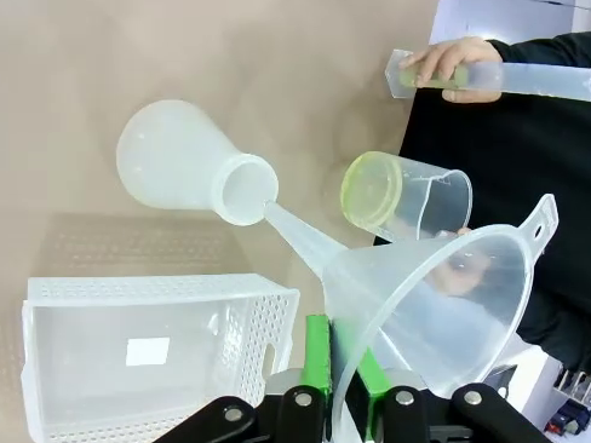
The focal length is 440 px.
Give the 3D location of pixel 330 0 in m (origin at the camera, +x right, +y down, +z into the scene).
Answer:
(0.037, -0.259, 0.470)

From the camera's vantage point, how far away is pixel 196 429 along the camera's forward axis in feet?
0.30

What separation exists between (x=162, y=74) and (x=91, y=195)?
0.13 metres

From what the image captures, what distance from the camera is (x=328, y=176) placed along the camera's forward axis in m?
0.55

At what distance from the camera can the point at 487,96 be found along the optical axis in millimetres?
482

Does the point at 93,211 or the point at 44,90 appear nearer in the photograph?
the point at 44,90

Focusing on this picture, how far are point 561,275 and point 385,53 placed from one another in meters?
0.36

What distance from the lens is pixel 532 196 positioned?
19.73 inches

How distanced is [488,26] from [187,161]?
2280mm

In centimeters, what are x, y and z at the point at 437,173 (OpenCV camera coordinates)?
(13.7, -4.7, 40.9)

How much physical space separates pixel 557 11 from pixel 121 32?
3284 millimetres

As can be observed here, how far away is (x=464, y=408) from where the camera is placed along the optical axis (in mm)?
97

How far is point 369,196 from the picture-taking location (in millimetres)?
458

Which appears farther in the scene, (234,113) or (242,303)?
(242,303)

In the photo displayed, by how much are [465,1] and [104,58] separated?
6.703ft

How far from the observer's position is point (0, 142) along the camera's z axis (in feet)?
1.04

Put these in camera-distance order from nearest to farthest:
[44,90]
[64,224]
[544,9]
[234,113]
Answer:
[44,90], [64,224], [234,113], [544,9]

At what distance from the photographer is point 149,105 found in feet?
1.28

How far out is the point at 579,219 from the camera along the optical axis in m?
0.46

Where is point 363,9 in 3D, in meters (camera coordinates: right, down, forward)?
(0.082, -0.266, 0.501)

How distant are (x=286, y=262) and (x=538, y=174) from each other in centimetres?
34.0

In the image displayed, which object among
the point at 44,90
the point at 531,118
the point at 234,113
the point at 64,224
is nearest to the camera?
the point at 44,90
